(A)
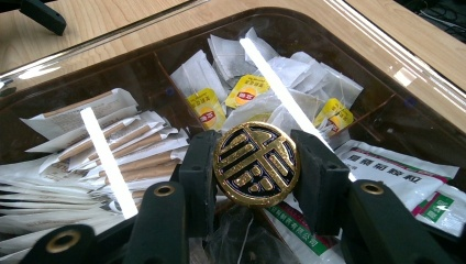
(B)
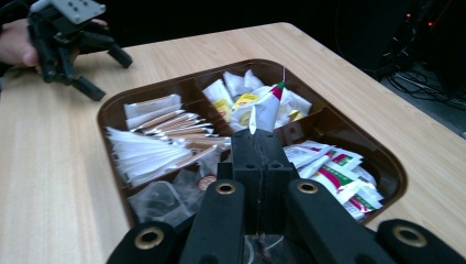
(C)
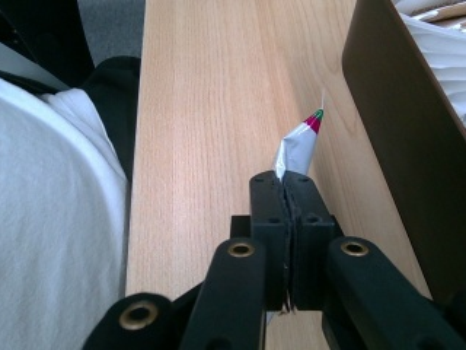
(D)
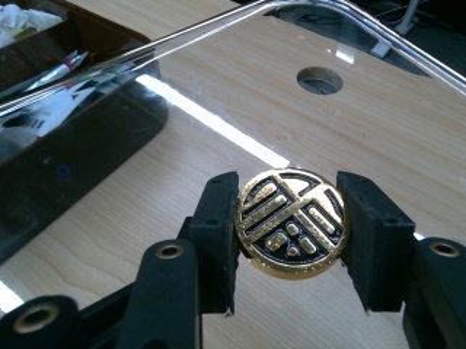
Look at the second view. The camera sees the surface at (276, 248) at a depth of 18.7cm.
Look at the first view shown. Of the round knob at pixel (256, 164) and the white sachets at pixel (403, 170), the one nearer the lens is the round knob.
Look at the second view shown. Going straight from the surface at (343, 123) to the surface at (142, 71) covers 33.6cm.
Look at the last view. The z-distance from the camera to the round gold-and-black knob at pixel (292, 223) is 8.8cm.
